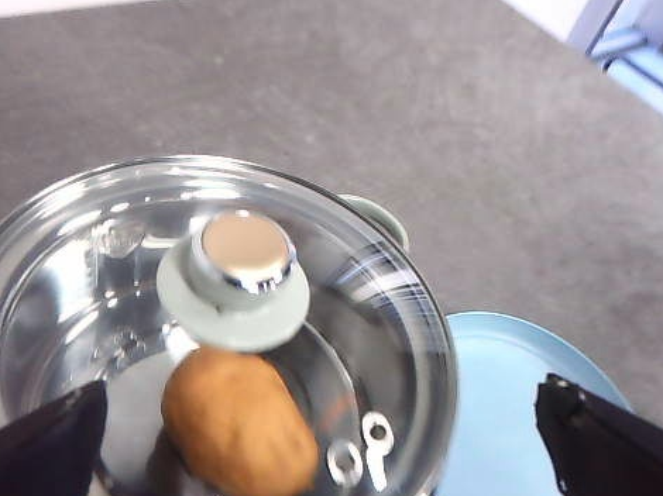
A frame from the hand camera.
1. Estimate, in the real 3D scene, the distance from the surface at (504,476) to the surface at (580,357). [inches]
5
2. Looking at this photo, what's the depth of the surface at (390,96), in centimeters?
77
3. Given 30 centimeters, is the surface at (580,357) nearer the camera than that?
Nope.
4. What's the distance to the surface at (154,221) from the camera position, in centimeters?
37
